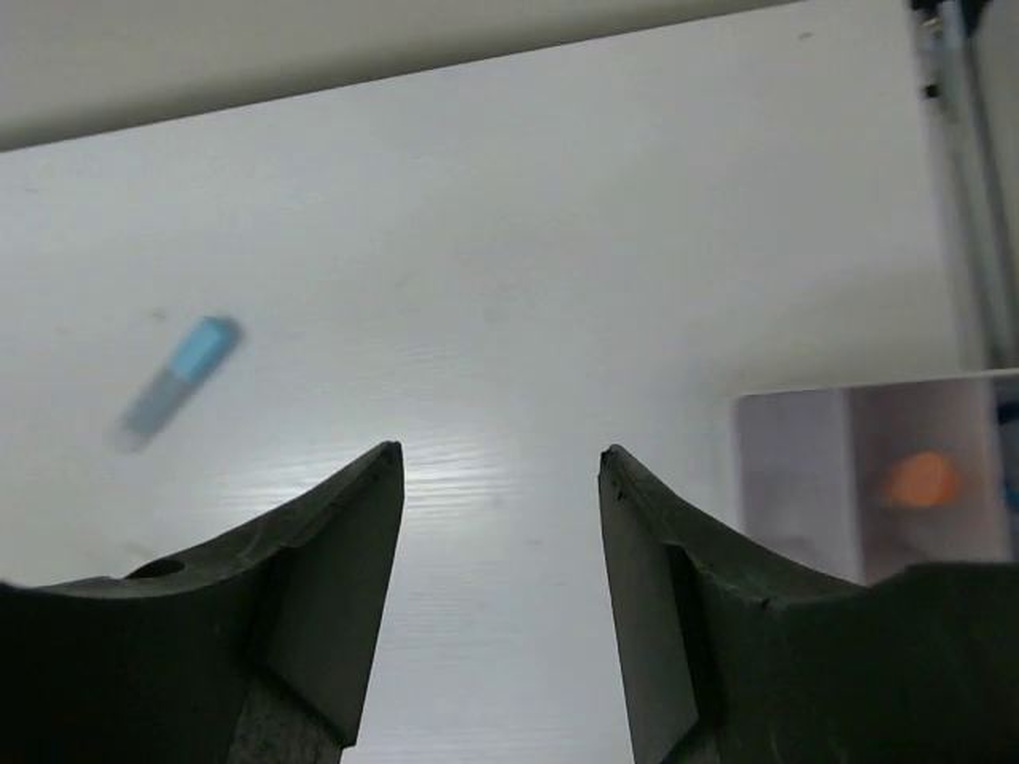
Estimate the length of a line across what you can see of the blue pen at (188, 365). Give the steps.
True size: about 12.3 cm
Endpoints: (118, 443), (231, 319)
Size in pixels = sqrt((231 - 118)^2 + (443 - 319)^2) = 168 px
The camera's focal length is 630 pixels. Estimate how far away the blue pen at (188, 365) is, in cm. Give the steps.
Depth = focal length * true size / size in pixels = 630 * 12.3 / 168 = 46.1 cm
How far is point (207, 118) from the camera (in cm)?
44.8
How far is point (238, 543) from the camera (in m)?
0.087
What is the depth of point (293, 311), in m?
0.432
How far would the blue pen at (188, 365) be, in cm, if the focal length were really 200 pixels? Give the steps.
Depth = focal length * true size / size in pixels = 200 * 12.3 / 168 = 14.6 cm
